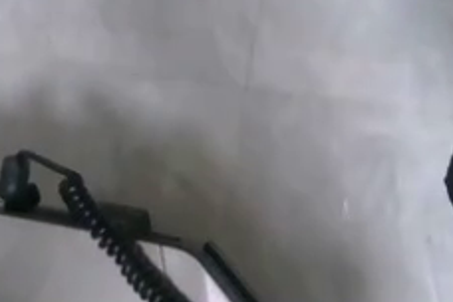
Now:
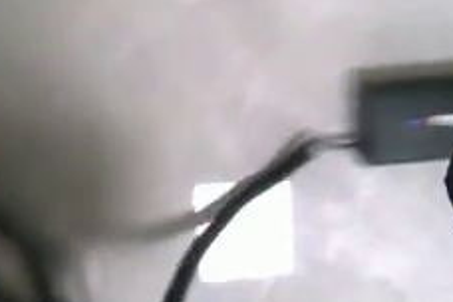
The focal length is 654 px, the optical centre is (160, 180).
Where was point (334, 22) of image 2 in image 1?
out of view
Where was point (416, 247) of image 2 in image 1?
out of view
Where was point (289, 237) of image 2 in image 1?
out of view
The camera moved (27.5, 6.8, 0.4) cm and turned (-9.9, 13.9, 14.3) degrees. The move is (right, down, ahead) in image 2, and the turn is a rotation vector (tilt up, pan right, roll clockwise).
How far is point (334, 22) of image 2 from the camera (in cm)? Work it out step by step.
Match in image 1: out of view, so can't triangulate
Depth: about 73.6 cm
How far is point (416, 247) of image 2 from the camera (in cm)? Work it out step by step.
Match in image 1: out of view, so can't triangulate
Depth: about 78.4 cm
